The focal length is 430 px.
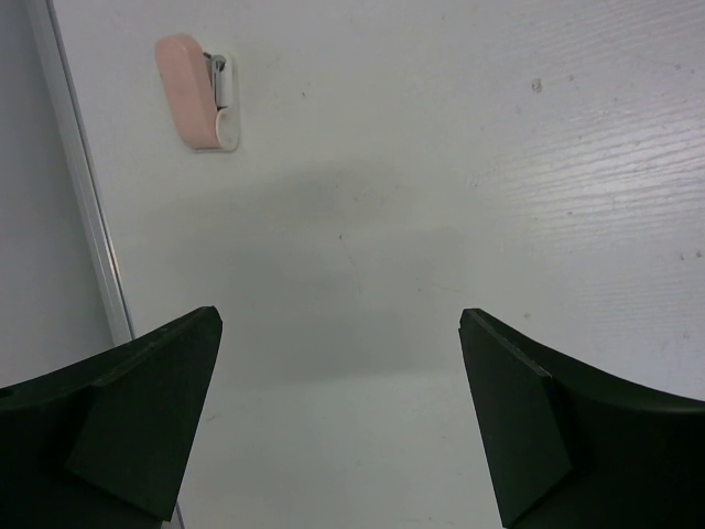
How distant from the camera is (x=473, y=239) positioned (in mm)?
257

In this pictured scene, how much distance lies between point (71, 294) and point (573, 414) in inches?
17.60

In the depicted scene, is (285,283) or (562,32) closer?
(562,32)

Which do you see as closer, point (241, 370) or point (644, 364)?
point (644, 364)

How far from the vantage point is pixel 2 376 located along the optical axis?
1.112 ft

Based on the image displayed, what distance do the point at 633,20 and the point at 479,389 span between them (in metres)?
0.217

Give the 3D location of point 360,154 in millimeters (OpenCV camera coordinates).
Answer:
(3, -71, 265)

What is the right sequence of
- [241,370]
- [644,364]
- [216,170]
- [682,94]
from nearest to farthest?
[682,94], [644,364], [216,170], [241,370]

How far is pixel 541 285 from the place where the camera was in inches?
9.93

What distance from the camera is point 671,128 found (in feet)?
0.733

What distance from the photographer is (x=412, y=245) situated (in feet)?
0.876

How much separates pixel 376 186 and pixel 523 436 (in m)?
0.195

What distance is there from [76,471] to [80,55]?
1.083 feet

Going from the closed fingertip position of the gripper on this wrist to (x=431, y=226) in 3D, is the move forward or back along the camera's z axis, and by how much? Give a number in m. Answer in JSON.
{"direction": "forward", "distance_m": 0.113}

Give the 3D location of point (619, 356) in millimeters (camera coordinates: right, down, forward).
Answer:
(154, 50, 248)

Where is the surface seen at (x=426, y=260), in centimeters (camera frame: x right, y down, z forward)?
(4.4, -0.6, 26.6)

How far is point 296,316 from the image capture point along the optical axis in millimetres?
295

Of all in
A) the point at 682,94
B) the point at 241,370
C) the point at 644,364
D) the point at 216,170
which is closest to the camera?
the point at 682,94

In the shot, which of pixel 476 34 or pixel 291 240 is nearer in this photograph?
pixel 476 34

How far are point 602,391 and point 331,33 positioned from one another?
9.93 inches

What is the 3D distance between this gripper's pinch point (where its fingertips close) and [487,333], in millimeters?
52

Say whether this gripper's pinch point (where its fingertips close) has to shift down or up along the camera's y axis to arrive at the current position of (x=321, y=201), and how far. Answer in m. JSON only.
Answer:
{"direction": "up", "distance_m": 0.061}

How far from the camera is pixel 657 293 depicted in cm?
23.8

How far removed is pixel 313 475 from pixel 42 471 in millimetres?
273

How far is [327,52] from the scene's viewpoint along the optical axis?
26.0cm

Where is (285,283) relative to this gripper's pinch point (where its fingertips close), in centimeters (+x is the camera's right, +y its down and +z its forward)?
(-4.1, -0.7, 14.3)

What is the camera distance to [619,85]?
226 millimetres
